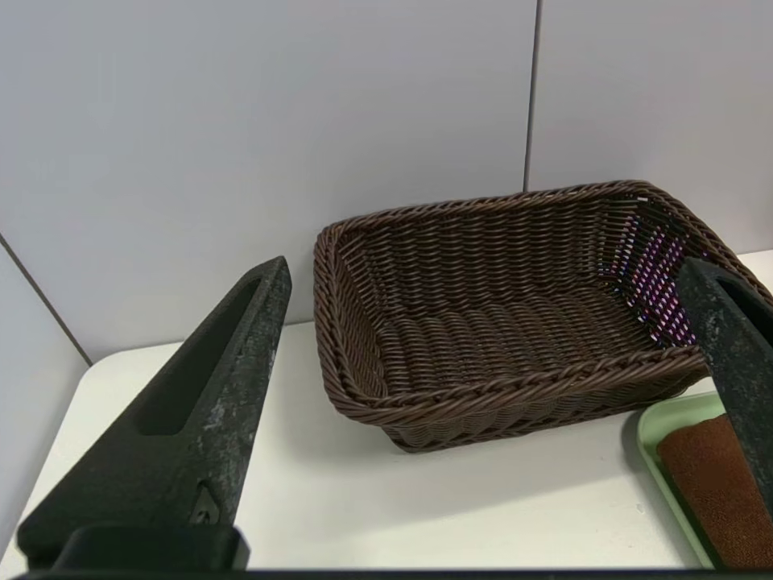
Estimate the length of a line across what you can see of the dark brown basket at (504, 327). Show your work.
Physical size ≈ 18.9 cm
Edge pixels: (525, 193), (564, 424)
Apparent size = √((564 − 525)² + (424 − 193)²) = 234 px
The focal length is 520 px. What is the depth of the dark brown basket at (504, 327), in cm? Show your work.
Distance = focal length × physical size / apparent size = 520 × 18.9 / 234 = 42.0 cm
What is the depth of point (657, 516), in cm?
33.6
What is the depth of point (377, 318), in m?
0.46
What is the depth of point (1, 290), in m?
0.38
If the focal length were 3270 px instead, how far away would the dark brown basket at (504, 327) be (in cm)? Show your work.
Distance = focal length × physical size / apparent size = 3270 × 18.9 / 234 = 264.1 cm
